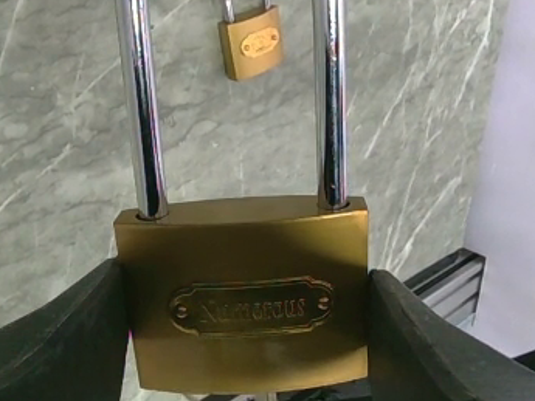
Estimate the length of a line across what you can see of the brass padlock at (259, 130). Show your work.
True size ≈ 4.5 cm
Endpoints: (134, 130), (345, 130)
Apparent size = 345 - 134 = 211 px
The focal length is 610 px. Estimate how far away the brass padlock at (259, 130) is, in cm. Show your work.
Depth = focal length × true size / apparent size = 610 × 4.5 / 211 = 13.0 cm
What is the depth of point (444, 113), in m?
0.52
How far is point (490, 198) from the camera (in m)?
0.65
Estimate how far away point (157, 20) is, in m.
0.29
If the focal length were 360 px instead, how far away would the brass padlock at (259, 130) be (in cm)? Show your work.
Depth = focal length × true size / apparent size = 360 × 4.5 / 211 = 7.7 cm
